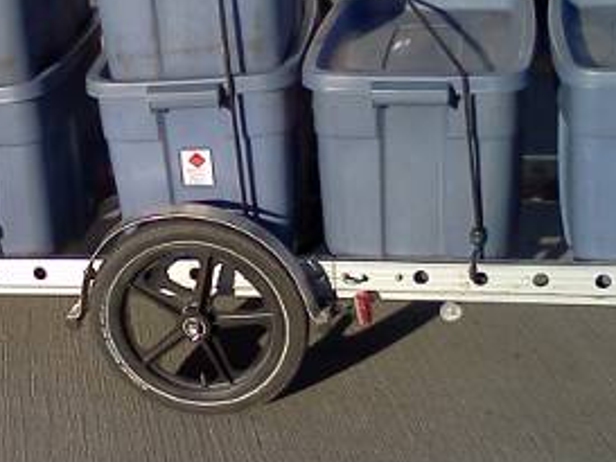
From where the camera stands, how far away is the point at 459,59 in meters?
3.94

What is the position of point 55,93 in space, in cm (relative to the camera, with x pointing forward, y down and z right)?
(411, -40, -74)

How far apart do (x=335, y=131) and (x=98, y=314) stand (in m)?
0.82

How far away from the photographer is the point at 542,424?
403cm

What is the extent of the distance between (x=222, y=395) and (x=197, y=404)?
0.08m

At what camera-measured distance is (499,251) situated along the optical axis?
13.1 feet

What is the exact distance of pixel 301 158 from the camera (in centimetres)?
421

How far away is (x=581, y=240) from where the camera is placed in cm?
392

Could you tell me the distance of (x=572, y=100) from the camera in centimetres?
380

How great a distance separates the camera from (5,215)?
4.11 metres

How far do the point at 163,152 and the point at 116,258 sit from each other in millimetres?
342

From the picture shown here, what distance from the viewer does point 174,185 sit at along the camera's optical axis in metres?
4.02

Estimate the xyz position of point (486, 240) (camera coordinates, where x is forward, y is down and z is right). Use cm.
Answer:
(392, 2, 48)

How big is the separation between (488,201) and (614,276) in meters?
0.38

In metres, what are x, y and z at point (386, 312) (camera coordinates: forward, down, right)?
(4.57, 0.26, 0.25)

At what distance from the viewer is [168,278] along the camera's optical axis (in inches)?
162

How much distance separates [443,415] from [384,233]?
0.55m

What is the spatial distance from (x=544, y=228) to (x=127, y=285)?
168cm
